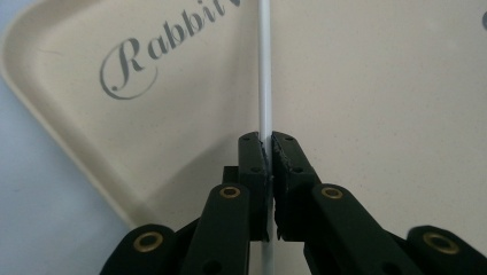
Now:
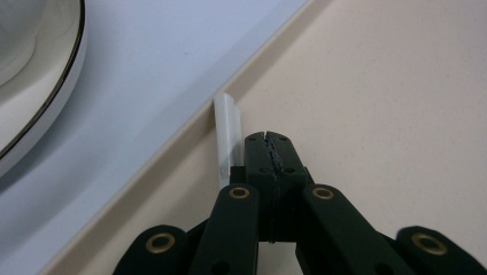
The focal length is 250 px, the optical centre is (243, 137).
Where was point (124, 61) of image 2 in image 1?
out of view
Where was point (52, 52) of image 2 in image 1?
out of view
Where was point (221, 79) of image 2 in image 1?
out of view
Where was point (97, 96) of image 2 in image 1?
out of view
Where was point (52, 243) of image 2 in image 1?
out of view
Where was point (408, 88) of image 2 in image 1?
out of view
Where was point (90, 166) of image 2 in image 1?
out of view
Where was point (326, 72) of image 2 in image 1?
out of view
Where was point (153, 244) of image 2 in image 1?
on the gripper
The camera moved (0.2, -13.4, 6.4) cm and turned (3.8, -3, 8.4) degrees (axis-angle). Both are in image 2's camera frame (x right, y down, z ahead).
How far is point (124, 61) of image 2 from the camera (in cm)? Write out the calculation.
Same point in image 1: out of view, so can't triangulate
Depth by eye: about 14.4 cm
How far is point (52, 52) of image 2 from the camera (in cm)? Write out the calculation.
Same point in image 1: out of view, so can't triangulate
Depth by eye: about 12.3 cm
